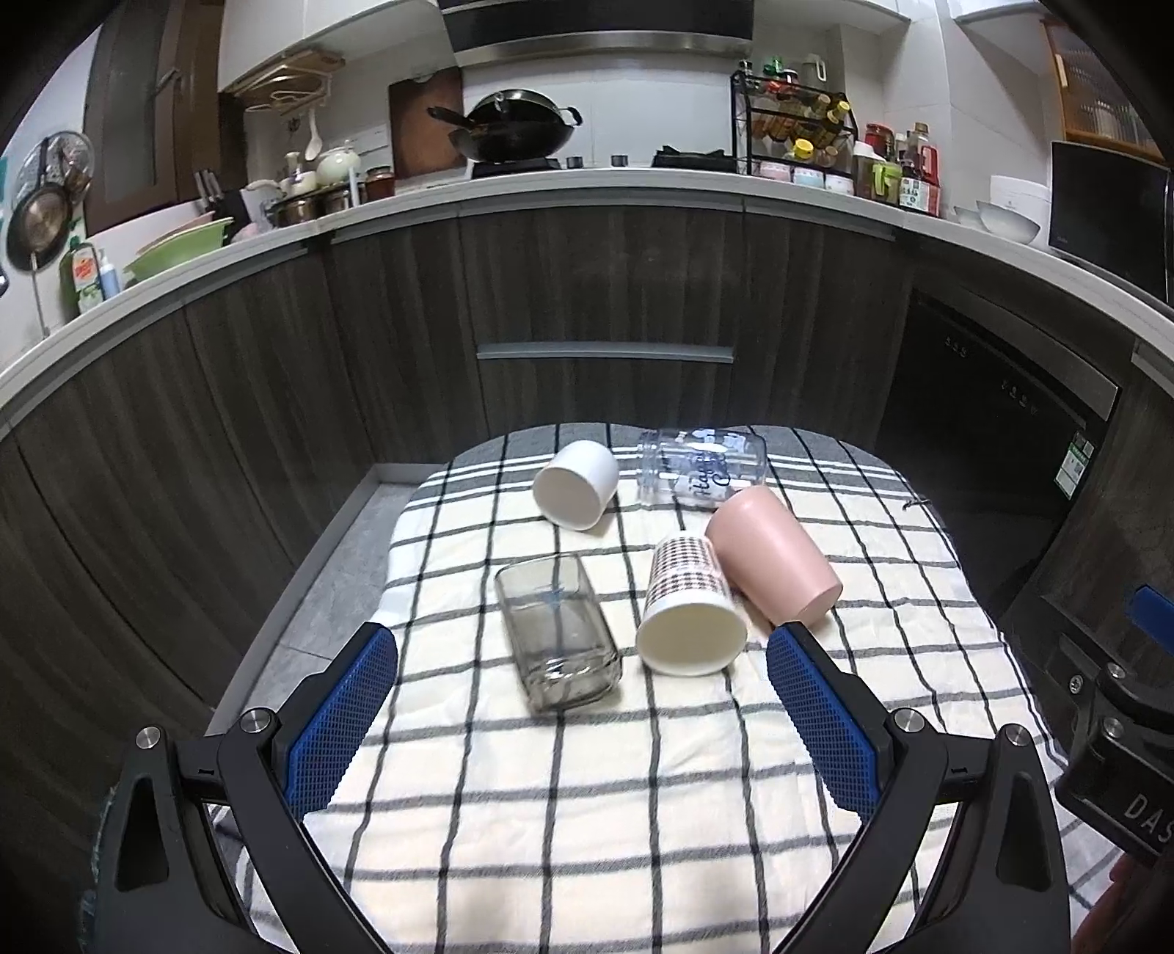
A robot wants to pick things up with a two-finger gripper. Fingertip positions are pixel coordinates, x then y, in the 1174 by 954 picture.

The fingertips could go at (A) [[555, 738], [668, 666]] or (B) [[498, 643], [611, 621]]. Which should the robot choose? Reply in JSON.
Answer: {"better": "B", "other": "slips"}

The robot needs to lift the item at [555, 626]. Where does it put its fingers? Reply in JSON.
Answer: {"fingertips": [[495, 649], [615, 618]]}

